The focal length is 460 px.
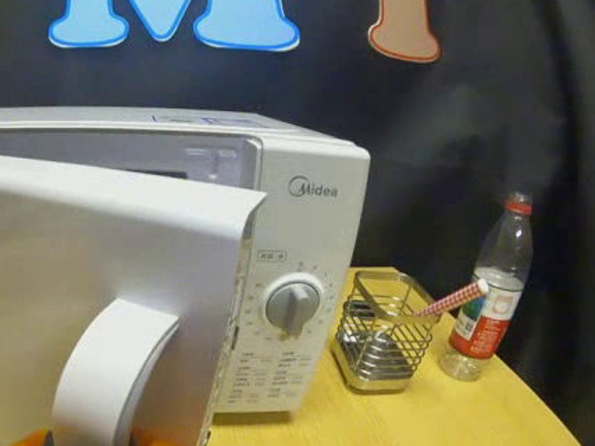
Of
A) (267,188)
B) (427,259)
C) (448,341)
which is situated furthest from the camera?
(427,259)

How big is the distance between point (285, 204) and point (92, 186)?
15.3 cm

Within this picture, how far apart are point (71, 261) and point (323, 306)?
206 millimetres

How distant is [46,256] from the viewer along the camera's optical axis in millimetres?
120

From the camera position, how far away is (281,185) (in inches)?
10.16

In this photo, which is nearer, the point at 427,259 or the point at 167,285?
the point at 167,285

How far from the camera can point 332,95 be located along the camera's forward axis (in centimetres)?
64.9

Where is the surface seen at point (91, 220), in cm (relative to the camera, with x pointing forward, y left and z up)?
(11.5, 5.6, 0.1)

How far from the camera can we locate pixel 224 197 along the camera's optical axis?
12.6cm

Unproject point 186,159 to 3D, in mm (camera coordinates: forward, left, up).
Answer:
(236, 57, 39)

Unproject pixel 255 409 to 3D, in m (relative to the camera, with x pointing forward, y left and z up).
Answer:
(0.324, 0.022, -0.160)

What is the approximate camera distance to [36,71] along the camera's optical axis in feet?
1.714

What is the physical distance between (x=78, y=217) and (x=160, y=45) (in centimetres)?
54.1

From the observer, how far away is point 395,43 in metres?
0.653

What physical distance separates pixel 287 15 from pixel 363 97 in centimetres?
17.0

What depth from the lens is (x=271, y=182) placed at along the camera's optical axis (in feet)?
0.837

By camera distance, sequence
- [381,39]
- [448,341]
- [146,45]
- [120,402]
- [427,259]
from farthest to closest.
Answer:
1. [427,259]
2. [381,39]
3. [146,45]
4. [448,341]
5. [120,402]

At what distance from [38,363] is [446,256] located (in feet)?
2.362

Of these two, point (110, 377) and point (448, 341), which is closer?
point (110, 377)

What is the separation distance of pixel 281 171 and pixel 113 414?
0.601 feet

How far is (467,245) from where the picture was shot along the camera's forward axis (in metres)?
0.761

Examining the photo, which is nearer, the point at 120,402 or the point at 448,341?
the point at 120,402

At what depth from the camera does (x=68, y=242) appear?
11.8cm
